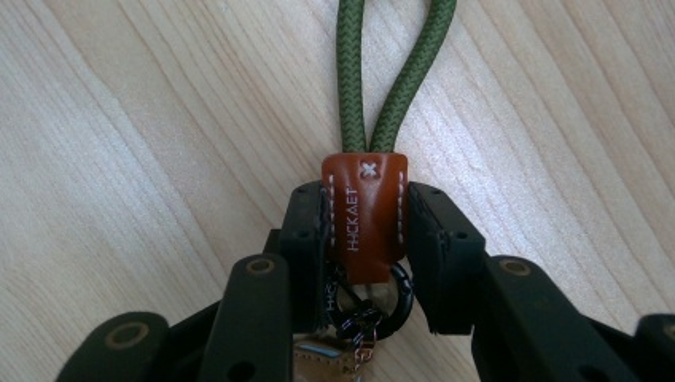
Of the keychain at (x=365, y=215) and the desk at (x=159, y=120), the one in front from the camera's view is the keychain.
Of point (x=323, y=287) and point (x=637, y=124), the one farther from the camera is point (x=637, y=124).
Measured from the camera, the farther of point (x=565, y=124) and point (x=349, y=51) is point (x=565, y=124).
Measured point to point, the keychain at (x=365, y=215) and the desk at (x=159, y=120) are 7.3 cm apart.
Taking depth into account, point (x=495, y=62) and point (x=349, y=51) are 5.0 cm apart.
